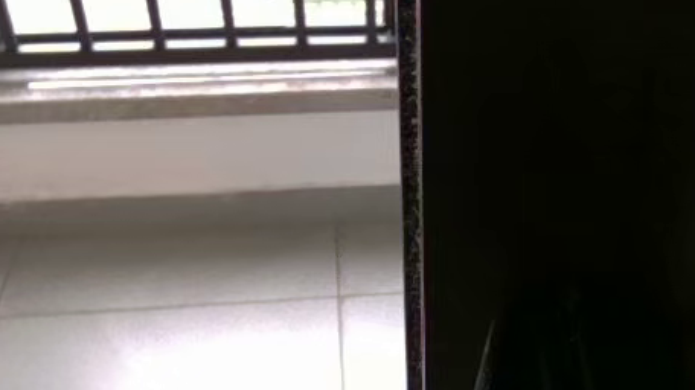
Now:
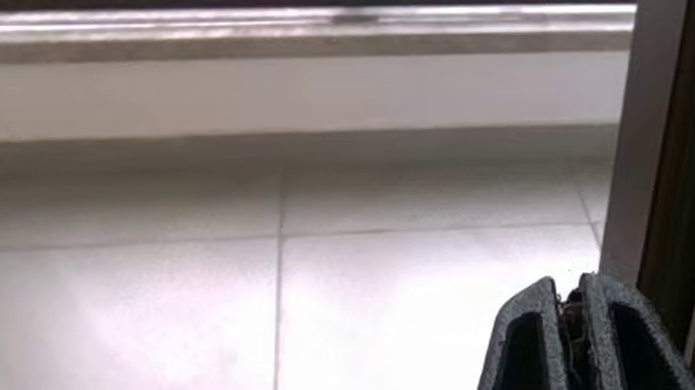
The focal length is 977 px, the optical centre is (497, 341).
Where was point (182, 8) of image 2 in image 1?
[234, 62]
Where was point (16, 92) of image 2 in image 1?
[64, 150]
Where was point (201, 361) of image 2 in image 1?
out of view
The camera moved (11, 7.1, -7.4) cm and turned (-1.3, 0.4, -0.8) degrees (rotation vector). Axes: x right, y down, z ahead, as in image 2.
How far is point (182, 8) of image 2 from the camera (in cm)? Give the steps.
Same point in image 1: (234, 62)
Lens distortion: small
Without the rotation = (234, 62) rotated by (1.3, -0.4, 0.8) degrees = (229, 34)
Parallax in x = 229 − 182 = 47 px
Pixels from centre = 229 − 497 = -268 px
Depth = (focal length × move right − pixels from centre × move ahead) ÷ parallax = (977 × 11 − (-268) × (-7.4)) ÷ 47 = (10747 − 1983.2) ÷ 47 = 8763.8 ÷ 47 = 186.5 cm
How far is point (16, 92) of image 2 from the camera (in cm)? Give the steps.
Same point in image 1: (64, 150)
Lens distortion: small
Without the rotation = (64, 150) rotated by (1.3, -0.4, 0.8) degrees = (57, 120)
Parallax in x = 57 − 16 = 41 px
Pixels from centre = 57 − 497 = -440 px
Depth = (focal length × move right − pixels from centre × move ahead) ÷ parallax = (977 × 11 − (-440) × (-7.4)) ÷ 41 = (10747 − 3256) ÷ 41 = 7491 ÷ 41 = 182.7 cm
